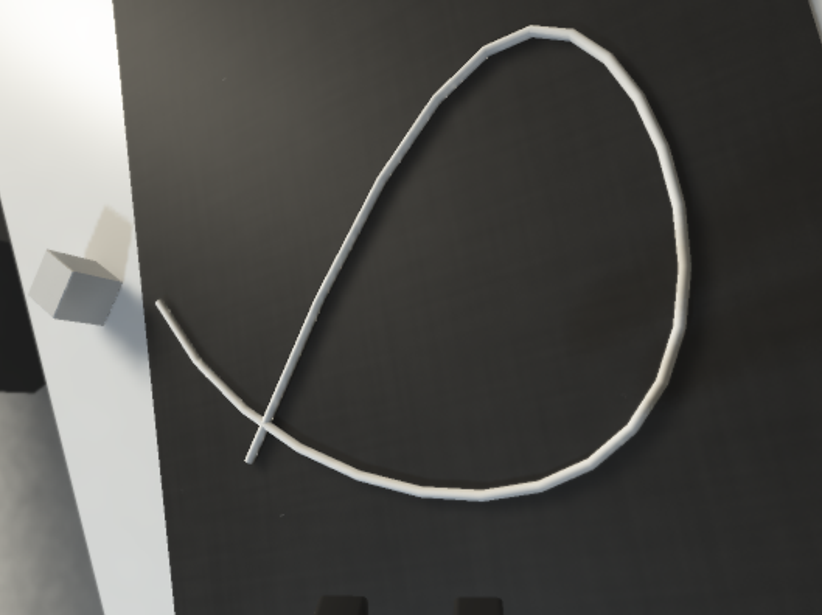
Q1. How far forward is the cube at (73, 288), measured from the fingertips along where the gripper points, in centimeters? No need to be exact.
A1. Around 15 centimeters

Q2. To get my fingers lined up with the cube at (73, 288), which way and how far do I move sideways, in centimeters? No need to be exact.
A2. 16 centimeters left

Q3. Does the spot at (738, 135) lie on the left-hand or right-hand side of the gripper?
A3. Right

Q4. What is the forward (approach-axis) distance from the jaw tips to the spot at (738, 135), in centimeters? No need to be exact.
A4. Around 7 centimeters

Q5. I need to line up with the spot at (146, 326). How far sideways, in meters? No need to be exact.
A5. 0.13 meters left

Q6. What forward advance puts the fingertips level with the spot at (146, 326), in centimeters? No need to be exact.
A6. Around 15 centimeters

